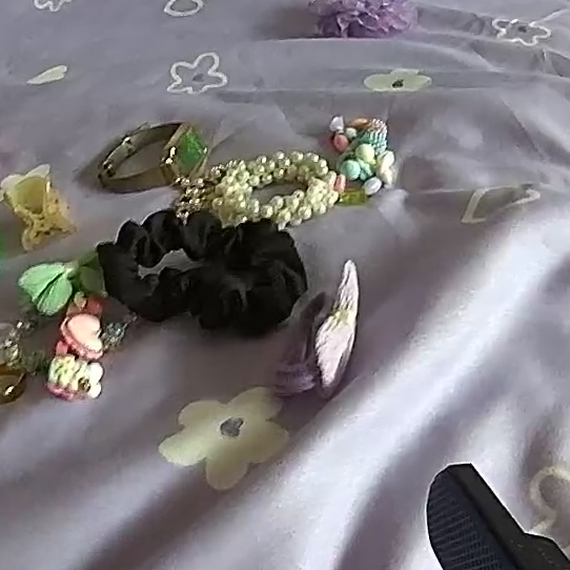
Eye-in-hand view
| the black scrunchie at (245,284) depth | 25.2 cm. |
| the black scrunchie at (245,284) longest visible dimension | 8.7 cm. |
